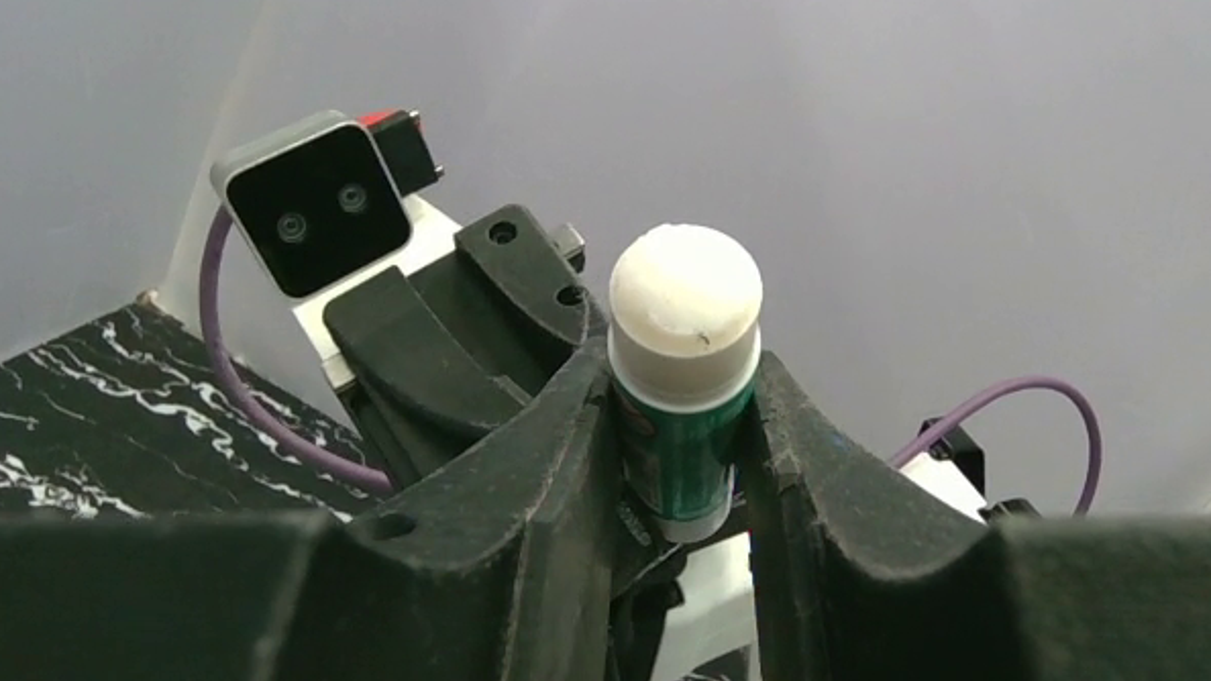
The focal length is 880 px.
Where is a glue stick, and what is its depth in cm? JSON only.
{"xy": [683, 282], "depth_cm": 10.6}
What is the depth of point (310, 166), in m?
0.240
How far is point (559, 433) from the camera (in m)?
0.103
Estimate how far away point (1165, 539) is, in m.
0.033
